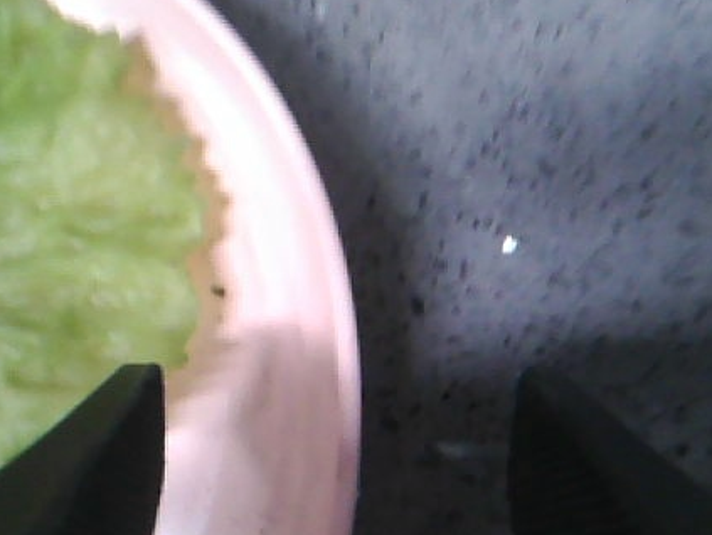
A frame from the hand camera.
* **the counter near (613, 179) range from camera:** 15.0 cm
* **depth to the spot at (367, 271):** 15.6 cm
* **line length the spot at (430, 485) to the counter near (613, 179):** 6.3 cm
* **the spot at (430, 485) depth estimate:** 14.5 cm
